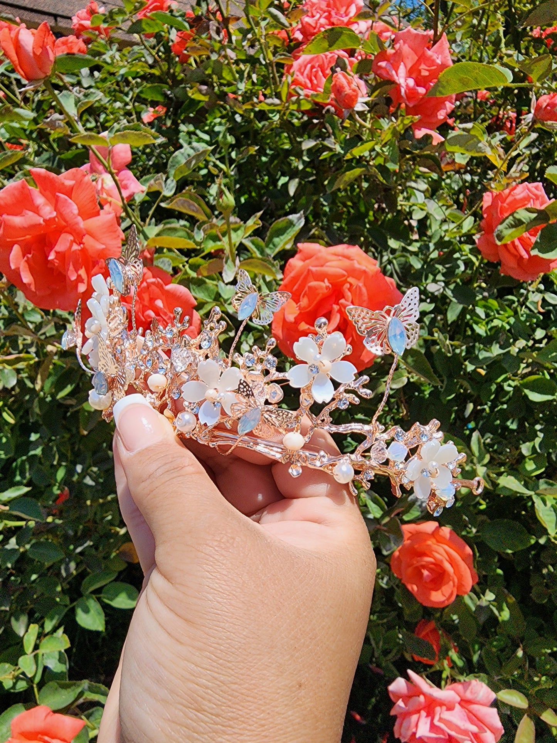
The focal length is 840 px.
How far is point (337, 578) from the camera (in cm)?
58.4
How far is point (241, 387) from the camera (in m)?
0.613
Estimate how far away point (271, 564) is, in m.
0.554
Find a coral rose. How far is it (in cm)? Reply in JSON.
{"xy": [330, 295], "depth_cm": 64.8}
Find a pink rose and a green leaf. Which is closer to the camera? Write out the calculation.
Pink rose: pixel (416, 77), depth ~ 70.8 cm
Green leaf: pixel (468, 79), depth ~ 62.5 cm
Compare the depths: 62.5 < 70.8
Closer to the camera: green leaf
